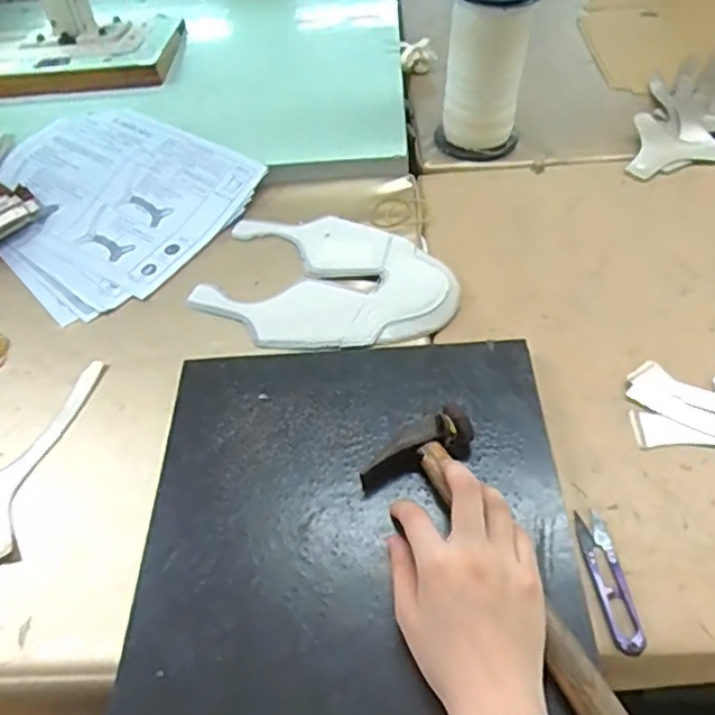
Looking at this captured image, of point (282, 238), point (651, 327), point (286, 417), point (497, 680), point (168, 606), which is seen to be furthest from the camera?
point (282, 238)

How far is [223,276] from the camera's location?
0.655m

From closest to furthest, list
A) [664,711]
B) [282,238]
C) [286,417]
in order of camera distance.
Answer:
1. [286,417]
2. [282,238]
3. [664,711]

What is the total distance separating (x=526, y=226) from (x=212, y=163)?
0.341m

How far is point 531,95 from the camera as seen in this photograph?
0.796m

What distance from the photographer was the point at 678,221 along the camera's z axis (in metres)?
0.655

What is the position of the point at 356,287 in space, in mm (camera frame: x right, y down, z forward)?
(-1, -67, 621)

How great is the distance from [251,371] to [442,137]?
0.383 meters

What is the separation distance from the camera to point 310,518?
1.522ft

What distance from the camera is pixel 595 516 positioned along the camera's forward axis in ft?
1.556

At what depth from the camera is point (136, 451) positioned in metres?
0.536

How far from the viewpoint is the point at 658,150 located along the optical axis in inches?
27.68

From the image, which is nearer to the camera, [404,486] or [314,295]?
[404,486]

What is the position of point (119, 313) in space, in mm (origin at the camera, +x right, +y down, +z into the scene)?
(-232, -43, 633)

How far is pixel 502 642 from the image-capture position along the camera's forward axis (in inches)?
14.42

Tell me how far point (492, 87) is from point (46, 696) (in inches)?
26.13

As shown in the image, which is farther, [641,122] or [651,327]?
[641,122]

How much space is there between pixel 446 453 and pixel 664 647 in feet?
0.599

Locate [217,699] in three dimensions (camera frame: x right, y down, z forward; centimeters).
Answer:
(-8.6, 21.1, 40.0)

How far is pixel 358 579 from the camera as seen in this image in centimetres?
43.6

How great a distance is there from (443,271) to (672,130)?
0.336m

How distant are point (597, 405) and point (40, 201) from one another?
59.3 centimetres

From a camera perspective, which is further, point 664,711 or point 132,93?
point 664,711
